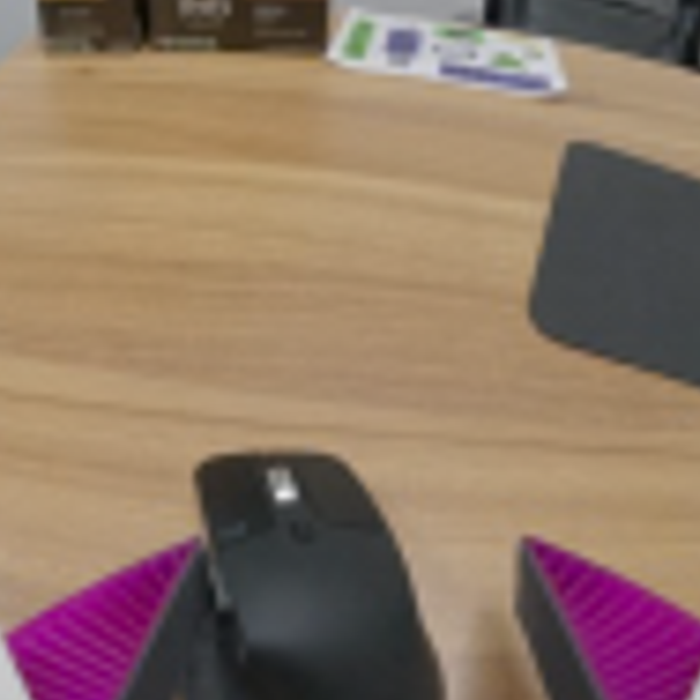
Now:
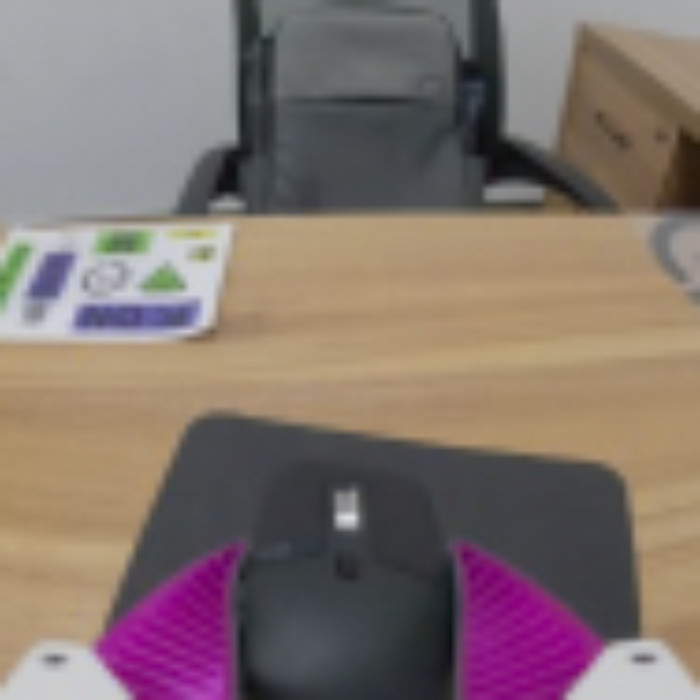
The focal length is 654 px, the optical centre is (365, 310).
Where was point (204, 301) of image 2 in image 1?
[551, 77]
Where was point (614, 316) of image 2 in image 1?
out of view
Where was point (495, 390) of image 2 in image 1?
out of view
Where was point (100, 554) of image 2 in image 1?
[523, 208]
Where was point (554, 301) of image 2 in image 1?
out of view
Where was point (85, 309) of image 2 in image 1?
[446, 65]
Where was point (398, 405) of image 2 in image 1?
out of view
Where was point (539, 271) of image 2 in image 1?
out of view
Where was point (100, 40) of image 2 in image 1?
out of view
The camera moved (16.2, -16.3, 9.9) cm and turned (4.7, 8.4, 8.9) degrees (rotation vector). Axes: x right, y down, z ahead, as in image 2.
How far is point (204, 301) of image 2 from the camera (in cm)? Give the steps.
In image 1: (551, 77)
Lens distortion: too large to triangulate
Depth ≈ 44.9 cm
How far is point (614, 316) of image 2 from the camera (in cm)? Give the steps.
In image 1: out of view, so can't triangulate
Depth ≈ 47.2 cm
